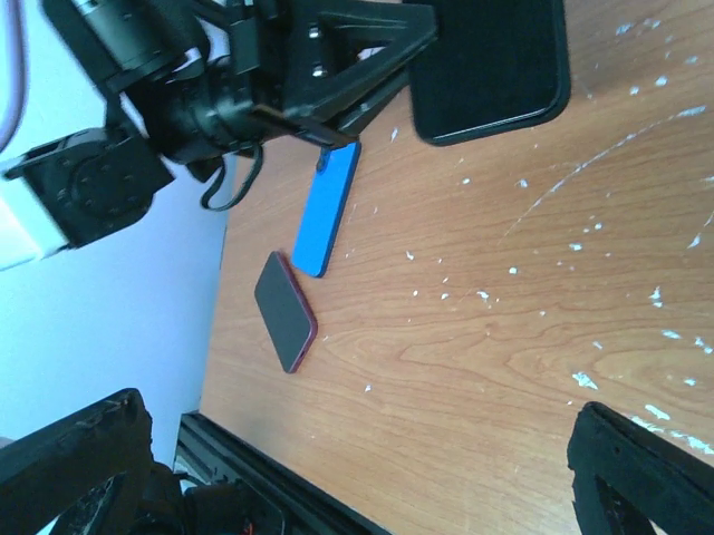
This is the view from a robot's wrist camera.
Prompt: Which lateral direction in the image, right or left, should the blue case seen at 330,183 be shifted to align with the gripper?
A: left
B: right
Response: B

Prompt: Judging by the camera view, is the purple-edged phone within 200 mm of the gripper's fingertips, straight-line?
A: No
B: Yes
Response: A

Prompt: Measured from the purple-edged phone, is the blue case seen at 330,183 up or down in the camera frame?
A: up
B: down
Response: A

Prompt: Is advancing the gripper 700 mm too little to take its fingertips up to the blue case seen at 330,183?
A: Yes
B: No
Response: B

